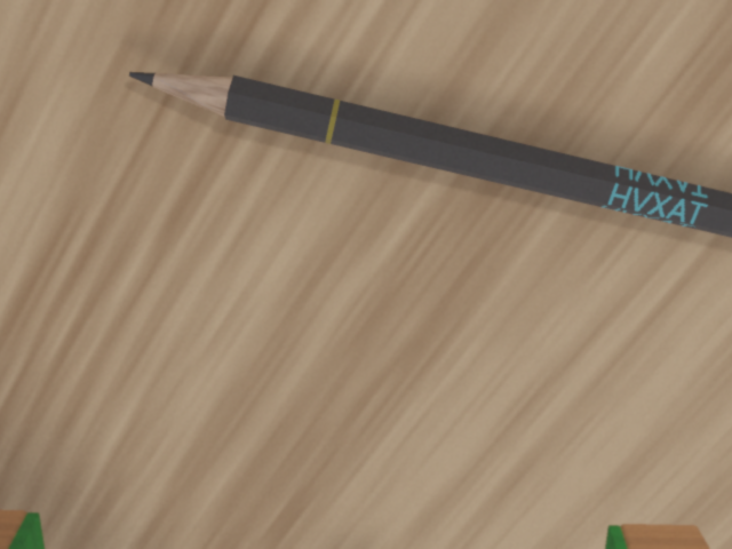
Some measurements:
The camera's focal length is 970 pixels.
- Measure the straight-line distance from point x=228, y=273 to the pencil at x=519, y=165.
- about 0.065m
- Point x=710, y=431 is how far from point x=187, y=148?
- about 0.130m
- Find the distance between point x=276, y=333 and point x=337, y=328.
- about 0.013m
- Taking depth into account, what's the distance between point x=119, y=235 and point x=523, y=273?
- about 0.084m
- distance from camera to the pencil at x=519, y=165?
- about 0.181m
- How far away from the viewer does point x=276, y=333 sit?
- about 0.209m
